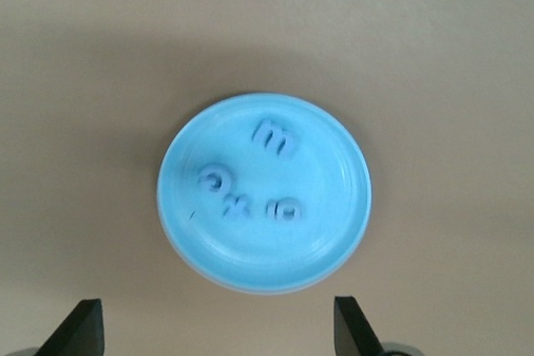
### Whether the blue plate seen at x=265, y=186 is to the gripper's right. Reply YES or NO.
YES.

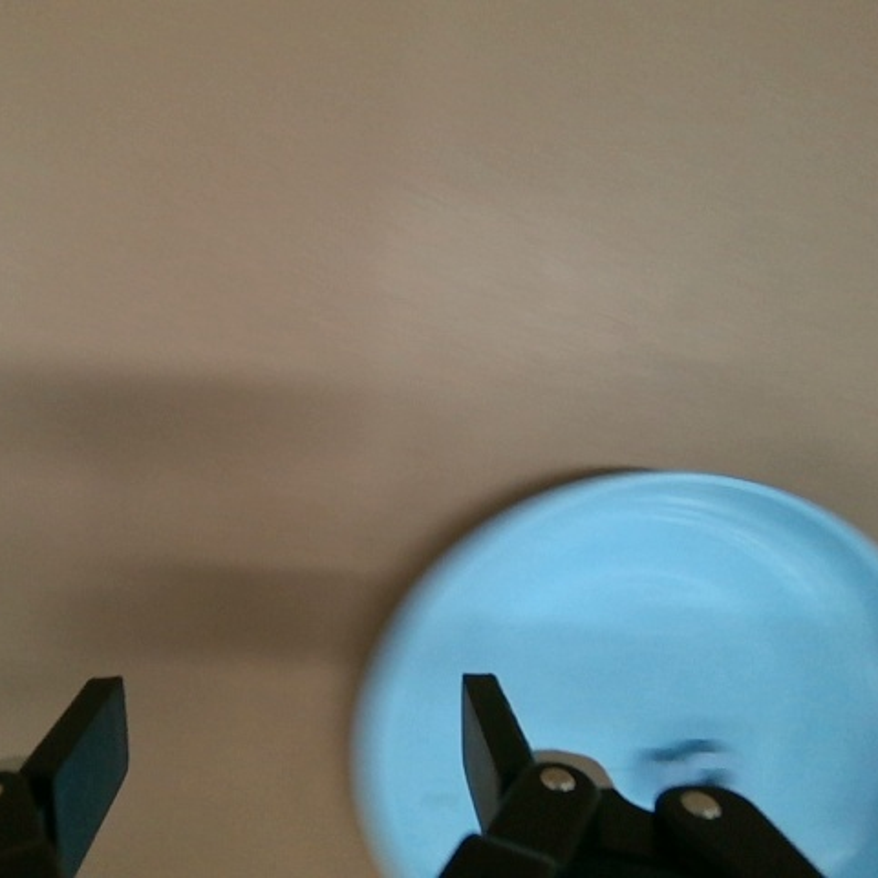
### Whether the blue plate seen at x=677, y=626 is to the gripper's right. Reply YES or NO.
YES.

